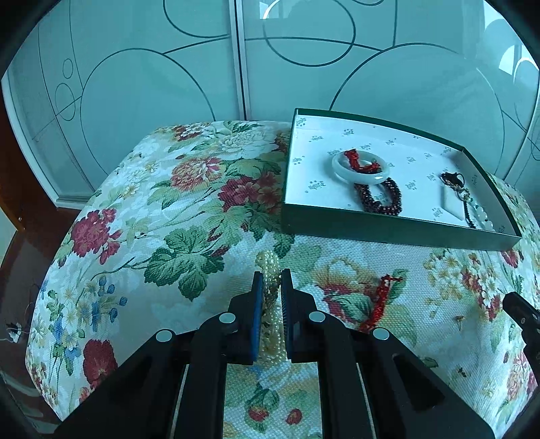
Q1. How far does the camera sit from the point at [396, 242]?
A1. approximately 0.161 m

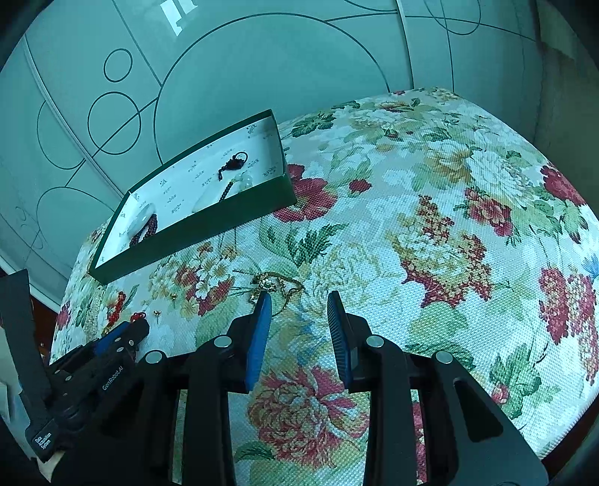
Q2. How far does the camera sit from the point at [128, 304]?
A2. approximately 0.215 m

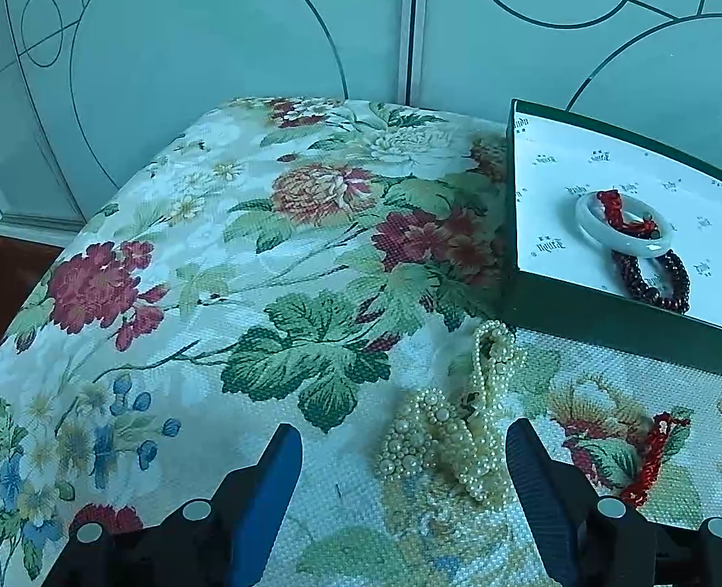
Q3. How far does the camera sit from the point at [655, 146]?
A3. approximately 0.254 m

